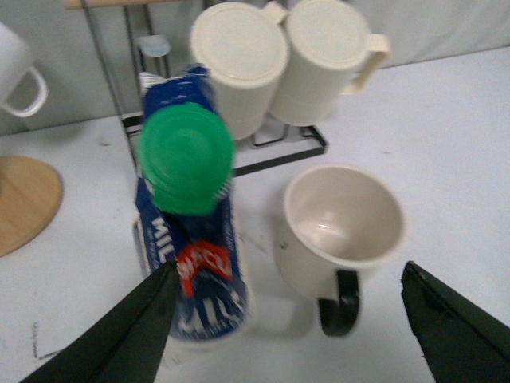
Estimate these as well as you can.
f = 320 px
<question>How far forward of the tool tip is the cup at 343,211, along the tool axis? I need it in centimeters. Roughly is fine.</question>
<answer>Roughly 18 centimeters.</answer>
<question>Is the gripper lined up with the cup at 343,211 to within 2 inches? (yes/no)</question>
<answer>No.</answer>
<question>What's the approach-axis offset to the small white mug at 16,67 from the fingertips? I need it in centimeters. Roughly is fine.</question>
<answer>Roughly 19 centimeters.</answer>
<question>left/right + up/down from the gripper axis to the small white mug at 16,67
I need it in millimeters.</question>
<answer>Left: 194 millimeters; up: 33 millimeters.</answer>
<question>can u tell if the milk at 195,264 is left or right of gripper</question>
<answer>Left.</answer>
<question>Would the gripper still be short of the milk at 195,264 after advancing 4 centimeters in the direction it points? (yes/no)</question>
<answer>No.</answer>
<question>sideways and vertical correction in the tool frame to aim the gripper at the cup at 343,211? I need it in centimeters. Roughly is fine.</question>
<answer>Right: 7 centimeters; down: 9 centimeters.</answer>
